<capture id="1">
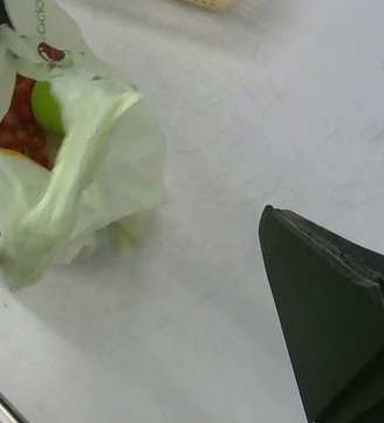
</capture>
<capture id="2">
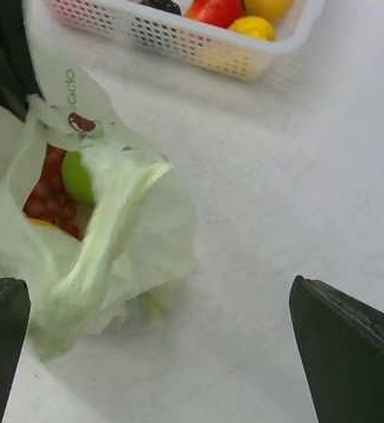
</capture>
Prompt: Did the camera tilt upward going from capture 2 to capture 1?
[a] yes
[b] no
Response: b

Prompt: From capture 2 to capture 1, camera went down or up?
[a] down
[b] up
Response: a

